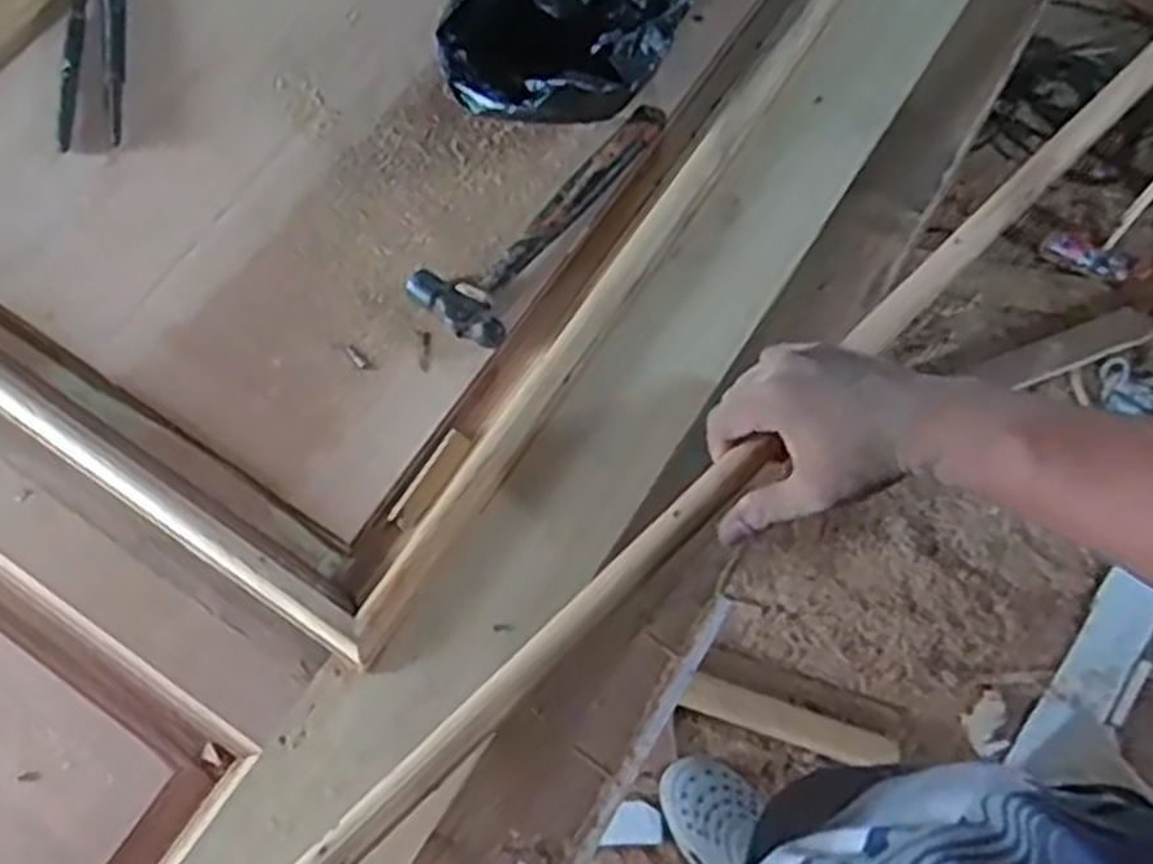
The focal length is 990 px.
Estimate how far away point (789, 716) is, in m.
1.390
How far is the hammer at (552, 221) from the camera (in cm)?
72.8
